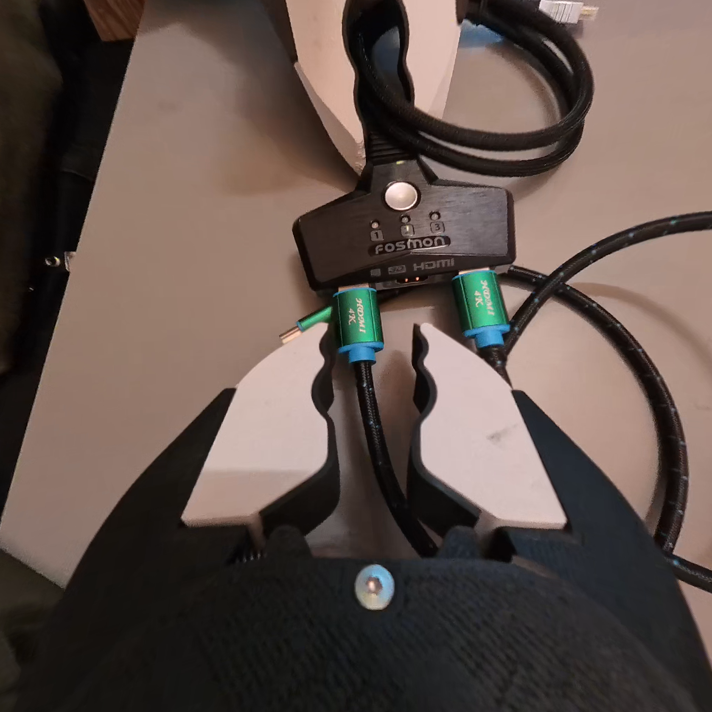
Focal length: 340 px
How far off is point (23, 645) from whoever took this picture?
[A] 5.3 in
[B] 10.4 in
[C] 20.4 in

[A] 5.3 in

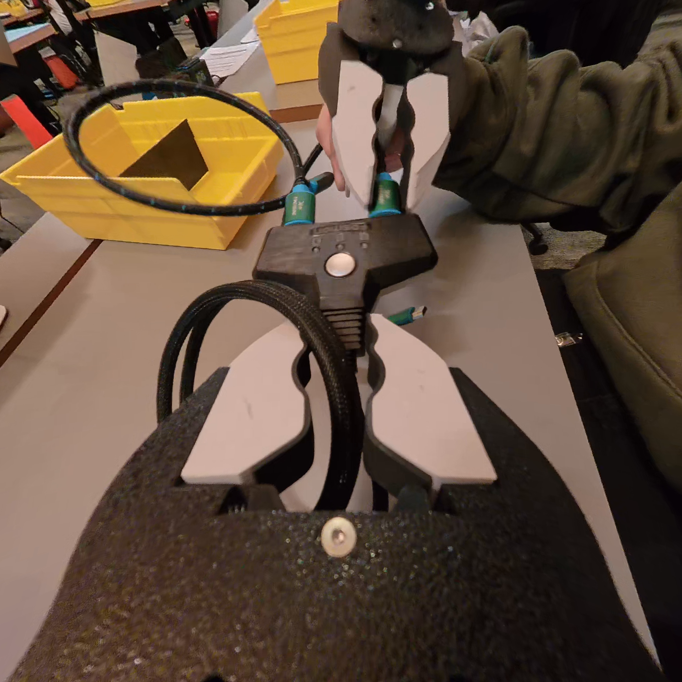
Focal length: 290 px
How far off is point (247, 420) from whoever took this picture?
[A] 1.4 in
[B] 3.0 in
[C] 6.3 in
[D] 0.6 in

[B] 3.0 in

